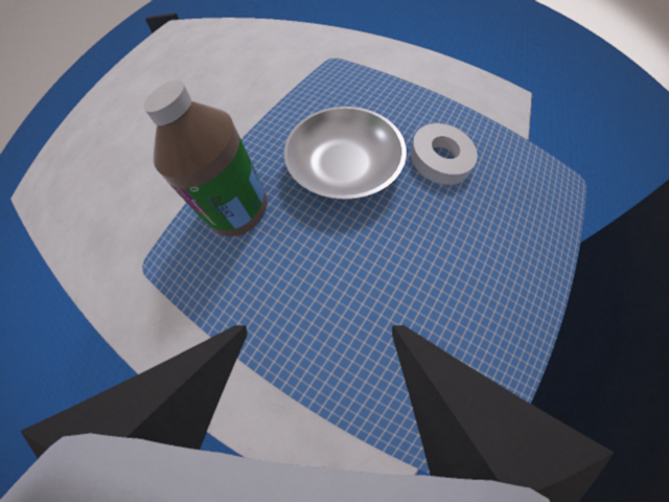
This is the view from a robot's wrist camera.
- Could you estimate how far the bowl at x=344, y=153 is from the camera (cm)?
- About 29.8 cm from the camera.
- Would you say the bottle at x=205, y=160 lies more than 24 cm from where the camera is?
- No
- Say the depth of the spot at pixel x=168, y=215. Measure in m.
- The depth is 0.289 m.
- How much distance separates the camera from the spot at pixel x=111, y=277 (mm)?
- Roughly 267 mm.
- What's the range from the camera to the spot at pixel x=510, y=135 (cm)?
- Somewhere near 30.7 cm.
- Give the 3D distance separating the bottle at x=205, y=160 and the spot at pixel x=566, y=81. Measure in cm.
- About 263.3 cm, straight-line.
